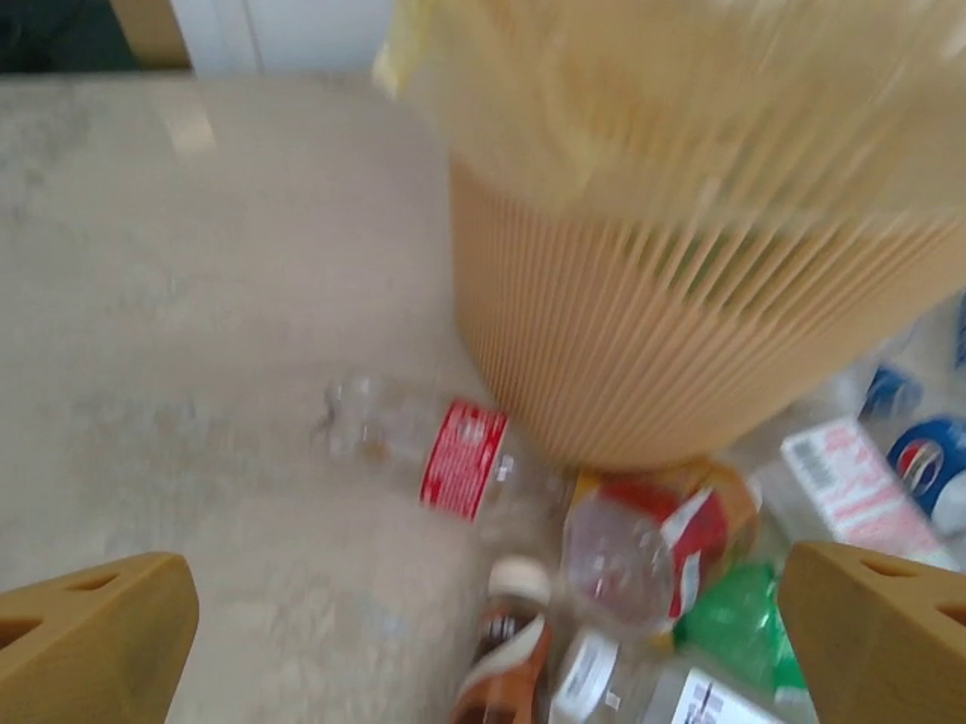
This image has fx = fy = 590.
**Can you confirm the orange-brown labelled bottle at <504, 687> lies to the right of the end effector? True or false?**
True

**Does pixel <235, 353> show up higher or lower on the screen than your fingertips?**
Higher

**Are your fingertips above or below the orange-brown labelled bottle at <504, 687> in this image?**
Above

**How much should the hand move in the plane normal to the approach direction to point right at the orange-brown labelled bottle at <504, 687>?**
0.4 inches right, 6.8 inches down

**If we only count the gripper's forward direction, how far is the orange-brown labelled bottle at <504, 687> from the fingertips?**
3.9 inches

